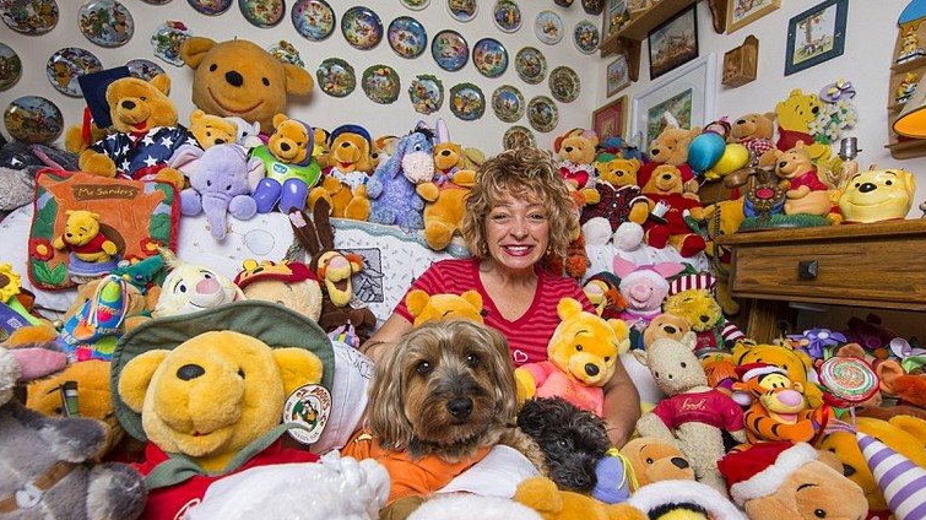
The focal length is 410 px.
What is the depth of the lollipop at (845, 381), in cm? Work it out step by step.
Endpoints: (818, 380), (879, 380)
True span ≈ 15.8 cm
Apparent span = 879 - 818 = 61 px
Distance = focal length × true span / apparent span = 410 × 15.8 / 61 = 106.2 cm
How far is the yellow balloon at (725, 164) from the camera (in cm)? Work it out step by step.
Endpoints: (740, 144), (712, 179)
True span ≈ 21.8 cm
Apparent span = √((740 - 712)² + (179 - 144)²) = 45 px
Distance = focal length × true span / apparent span = 410 × 21.8 / 45 = 198.6 cm
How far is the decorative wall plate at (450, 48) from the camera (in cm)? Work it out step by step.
Endpoints: (450, 29), (450, 71)
True span ≈ 27.6 cm
Apparent span = 71 - 29 = 42 px
Distance = focal length × true span / apparent span = 410 × 27.6 / 42 = 269.4 cm
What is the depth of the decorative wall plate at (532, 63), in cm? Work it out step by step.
Endpoints: (530, 46), (530, 84)
True span ≈ 27.0 cm
Apparent span = 84 - 46 = 38 px
Distance = focal length × true span / apparent span = 410 × 27.0 / 38 = 291.3 cm
